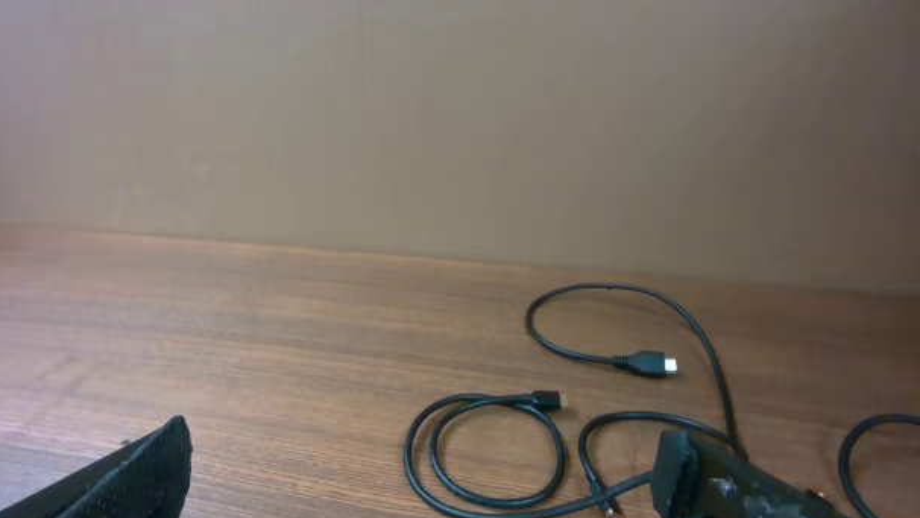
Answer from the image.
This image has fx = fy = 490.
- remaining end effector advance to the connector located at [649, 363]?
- 10.8 in.
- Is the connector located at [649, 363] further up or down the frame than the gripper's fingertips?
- Up.
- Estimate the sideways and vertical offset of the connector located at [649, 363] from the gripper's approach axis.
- Right: 7.2 in; down: 6.7 in.
